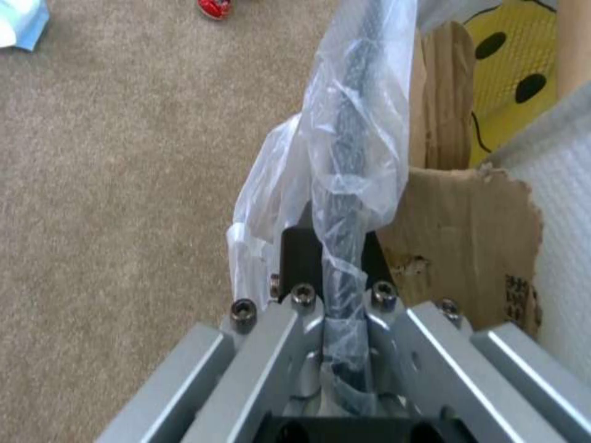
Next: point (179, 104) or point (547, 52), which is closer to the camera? The nearer one is point (547, 52).
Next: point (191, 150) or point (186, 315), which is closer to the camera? The nearer one is point (186, 315).
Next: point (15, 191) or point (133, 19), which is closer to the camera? The nearer one is point (15, 191).
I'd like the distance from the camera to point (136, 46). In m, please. Depth: 0.457 m.
